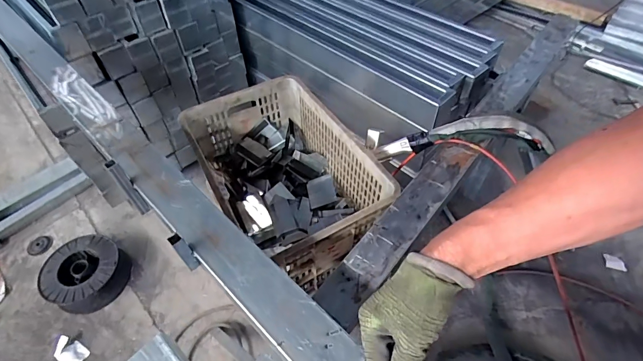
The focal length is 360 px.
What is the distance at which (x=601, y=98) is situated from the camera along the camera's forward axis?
191.6cm

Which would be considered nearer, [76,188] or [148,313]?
[148,313]

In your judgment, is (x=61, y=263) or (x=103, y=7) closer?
(x=103, y=7)

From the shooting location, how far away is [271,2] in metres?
1.27

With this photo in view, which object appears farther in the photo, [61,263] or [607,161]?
[61,263]

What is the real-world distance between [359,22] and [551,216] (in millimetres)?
1011

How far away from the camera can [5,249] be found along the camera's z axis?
1370mm

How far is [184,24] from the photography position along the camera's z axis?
1.17 m

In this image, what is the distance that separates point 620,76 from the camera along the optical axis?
1.98 m

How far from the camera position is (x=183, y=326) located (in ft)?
3.93

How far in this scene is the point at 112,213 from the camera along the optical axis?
1.45 m

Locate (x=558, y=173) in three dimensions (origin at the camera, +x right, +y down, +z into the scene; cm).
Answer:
(22.4, -0.6, 33.7)

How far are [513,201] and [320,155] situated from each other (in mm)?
718

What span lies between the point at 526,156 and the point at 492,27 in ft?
6.52

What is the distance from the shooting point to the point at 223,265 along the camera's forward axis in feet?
1.80

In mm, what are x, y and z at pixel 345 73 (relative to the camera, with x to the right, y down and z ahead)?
(74, -334, 1104)

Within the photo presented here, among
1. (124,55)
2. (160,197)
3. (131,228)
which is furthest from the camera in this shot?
(131,228)

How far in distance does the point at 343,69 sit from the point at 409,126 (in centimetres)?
27.3

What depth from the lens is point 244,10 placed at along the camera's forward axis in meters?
1.28

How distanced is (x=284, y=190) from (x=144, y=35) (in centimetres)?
69.2

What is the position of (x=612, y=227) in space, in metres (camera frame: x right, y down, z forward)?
(0.272, 0.044, 0.333)

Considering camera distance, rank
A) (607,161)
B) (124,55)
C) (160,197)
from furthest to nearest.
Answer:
(124,55)
(160,197)
(607,161)

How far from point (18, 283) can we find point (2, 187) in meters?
0.50
